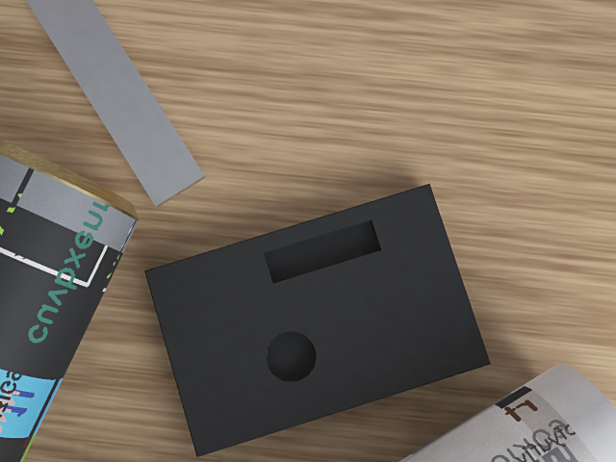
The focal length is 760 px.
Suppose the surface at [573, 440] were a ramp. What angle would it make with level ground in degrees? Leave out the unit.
35
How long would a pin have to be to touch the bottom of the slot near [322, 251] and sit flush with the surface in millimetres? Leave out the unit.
7
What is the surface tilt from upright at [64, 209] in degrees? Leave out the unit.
56
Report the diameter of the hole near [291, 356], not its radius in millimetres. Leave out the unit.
19
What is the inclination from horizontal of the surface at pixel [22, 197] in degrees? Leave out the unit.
11
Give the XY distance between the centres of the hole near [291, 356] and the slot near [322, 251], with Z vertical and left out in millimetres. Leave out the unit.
41
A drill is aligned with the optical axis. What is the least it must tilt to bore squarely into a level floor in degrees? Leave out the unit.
8
